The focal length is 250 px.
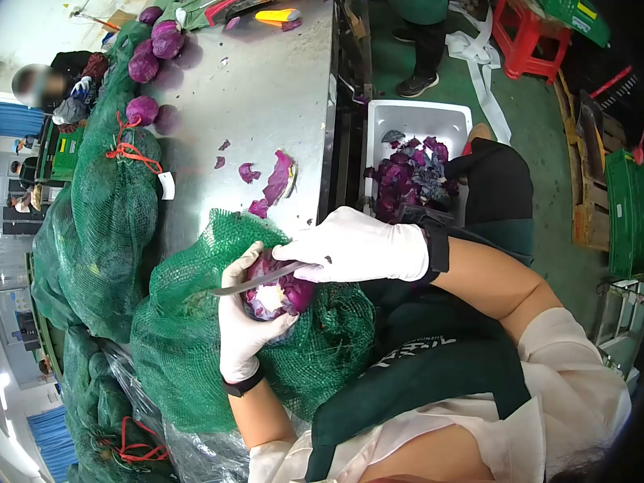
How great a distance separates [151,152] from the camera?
1.550 ft

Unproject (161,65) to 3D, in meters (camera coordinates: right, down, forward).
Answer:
(-0.523, -0.602, 0.543)

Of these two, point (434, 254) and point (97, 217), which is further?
point (97, 217)

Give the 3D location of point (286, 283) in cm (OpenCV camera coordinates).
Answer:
(-4.2, 4.9, 28.6)

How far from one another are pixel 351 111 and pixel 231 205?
0.786 m

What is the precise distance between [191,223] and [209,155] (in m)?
0.155

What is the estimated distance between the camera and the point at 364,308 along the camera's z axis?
414 millimetres

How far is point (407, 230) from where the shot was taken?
24.4 cm

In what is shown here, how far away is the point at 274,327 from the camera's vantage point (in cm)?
28.2

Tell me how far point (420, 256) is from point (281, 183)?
0.864ft

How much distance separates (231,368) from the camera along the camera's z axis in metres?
0.288

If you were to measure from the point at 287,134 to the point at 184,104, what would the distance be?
1.162 ft

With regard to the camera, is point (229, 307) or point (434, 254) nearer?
point (434, 254)

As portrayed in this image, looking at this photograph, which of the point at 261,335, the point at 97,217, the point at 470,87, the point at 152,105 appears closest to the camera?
the point at 261,335

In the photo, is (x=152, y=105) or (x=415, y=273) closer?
(x=415, y=273)

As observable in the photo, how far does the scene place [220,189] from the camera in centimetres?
45.3

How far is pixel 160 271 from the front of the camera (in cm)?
33.3

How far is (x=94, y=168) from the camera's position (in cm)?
35.7

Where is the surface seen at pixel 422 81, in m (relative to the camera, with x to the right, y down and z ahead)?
(0.524, -0.777, 0.964)

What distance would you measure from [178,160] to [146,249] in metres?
0.269

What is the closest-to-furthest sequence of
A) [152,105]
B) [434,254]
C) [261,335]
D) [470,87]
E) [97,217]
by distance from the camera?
1. [434,254]
2. [261,335]
3. [97,217]
4. [152,105]
5. [470,87]

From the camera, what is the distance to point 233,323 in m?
0.283

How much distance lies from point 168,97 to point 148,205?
349mm
